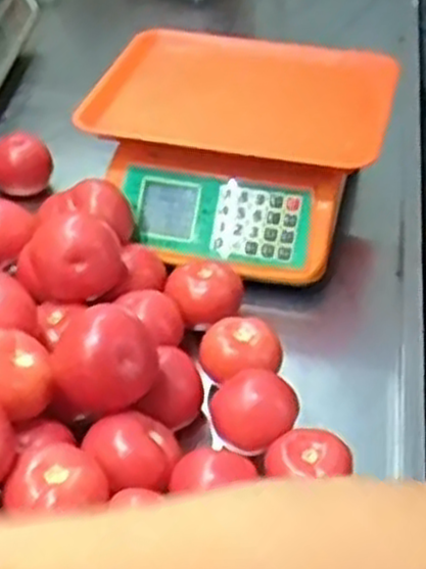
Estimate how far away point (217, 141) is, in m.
0.806
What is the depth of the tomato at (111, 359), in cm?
63.0
